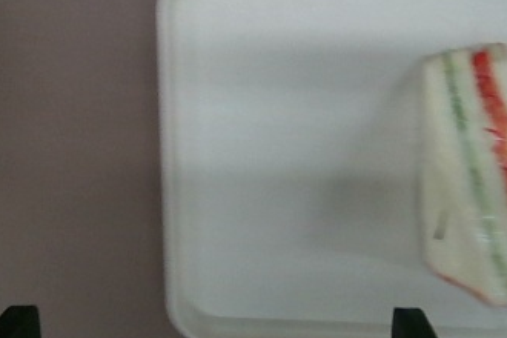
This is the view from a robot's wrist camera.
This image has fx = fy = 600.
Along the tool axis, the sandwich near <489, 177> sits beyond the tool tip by 6.0in.
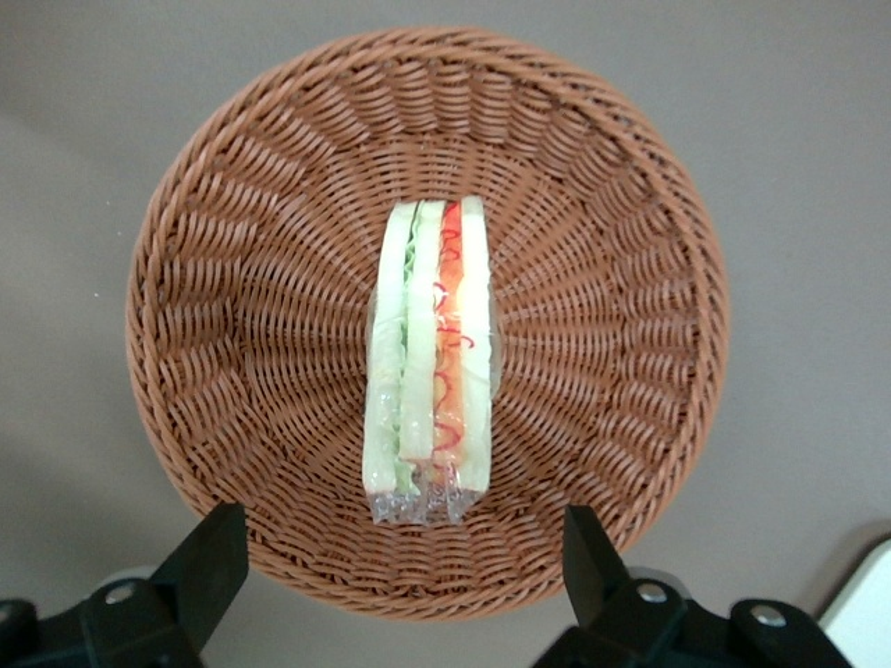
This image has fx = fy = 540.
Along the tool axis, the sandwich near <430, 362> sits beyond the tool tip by 2.4in.
